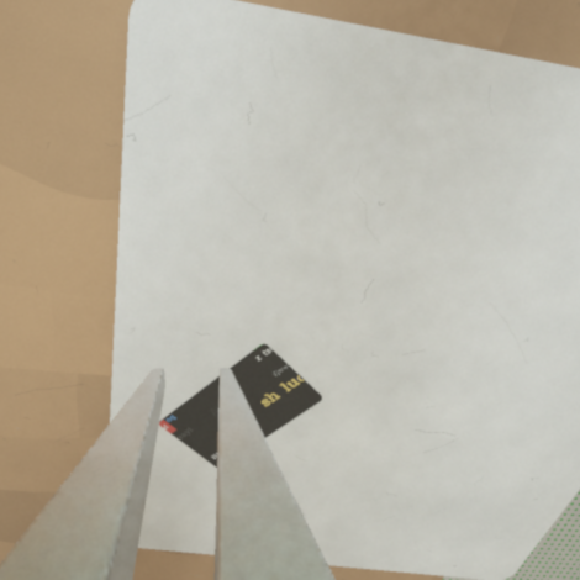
Figure out the three-component gripper-frame offset to the card. Measure in metres. 0.031 meters right; 0.085 meters down; 0.092 meters forward
How far left/right, up/down and in/out from the fingertips is the spot at 449,526 (metres)? 0.169 meters right; 0.209 meters down; 0.091 meters forward
does the gripper's pointing line pass within 0.02 meters of the spot at 184,323 nope
What's the remaining forward stroke to the spot at 184,323 (metres)? roughly 0.093 meters
